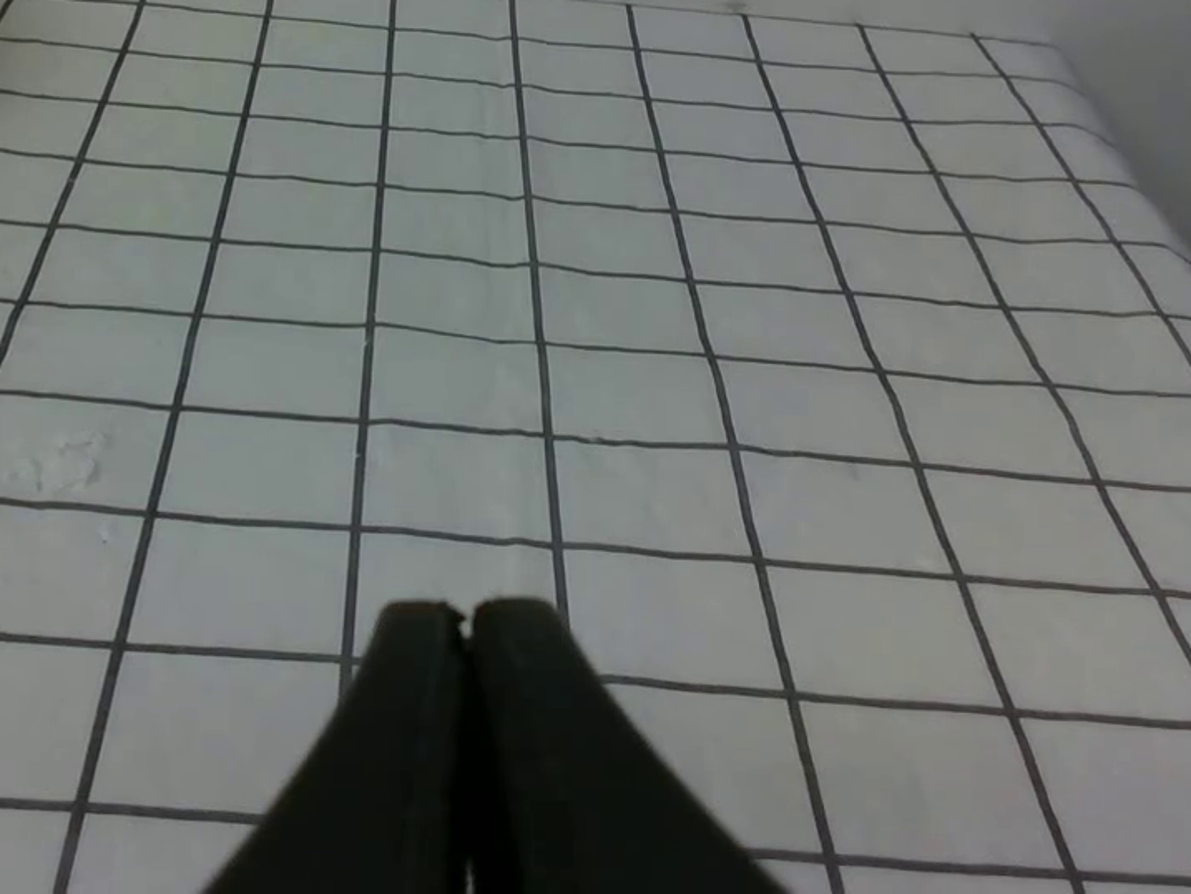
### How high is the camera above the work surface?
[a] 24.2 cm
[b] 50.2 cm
[a]

